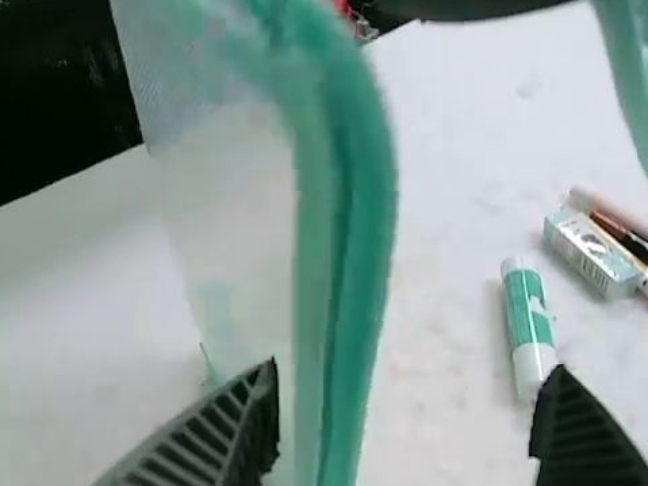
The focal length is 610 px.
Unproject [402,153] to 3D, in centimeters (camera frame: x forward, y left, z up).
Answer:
(44.5, -5.7, 6.5)

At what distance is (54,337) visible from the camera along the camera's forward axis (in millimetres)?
367

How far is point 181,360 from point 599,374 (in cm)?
21.5

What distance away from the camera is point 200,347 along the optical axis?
0.34 m

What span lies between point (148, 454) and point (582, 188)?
35.4cm

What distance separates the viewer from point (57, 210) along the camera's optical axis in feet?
1.51

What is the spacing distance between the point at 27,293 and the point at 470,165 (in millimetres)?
308

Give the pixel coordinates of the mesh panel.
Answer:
(234,201)

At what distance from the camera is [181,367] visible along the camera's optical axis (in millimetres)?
335

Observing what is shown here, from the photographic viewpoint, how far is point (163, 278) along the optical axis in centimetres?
39.0

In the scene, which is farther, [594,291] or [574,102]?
[574,102]

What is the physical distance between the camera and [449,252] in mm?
366

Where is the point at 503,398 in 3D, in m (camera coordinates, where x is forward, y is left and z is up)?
(0.290, -0.085, -0.074)

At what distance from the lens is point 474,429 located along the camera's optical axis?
281mm

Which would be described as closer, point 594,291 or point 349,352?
point 349,352

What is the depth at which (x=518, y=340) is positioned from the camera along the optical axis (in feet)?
0.97

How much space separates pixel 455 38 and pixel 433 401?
1.227 ft
